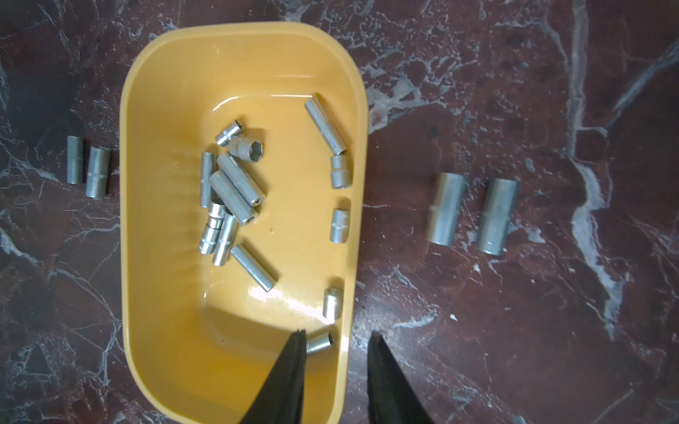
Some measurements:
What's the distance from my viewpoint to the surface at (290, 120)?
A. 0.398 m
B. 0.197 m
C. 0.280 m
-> B
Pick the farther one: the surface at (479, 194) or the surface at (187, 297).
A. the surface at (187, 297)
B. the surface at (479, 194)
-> A
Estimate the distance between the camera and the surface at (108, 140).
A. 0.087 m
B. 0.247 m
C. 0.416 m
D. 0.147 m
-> B
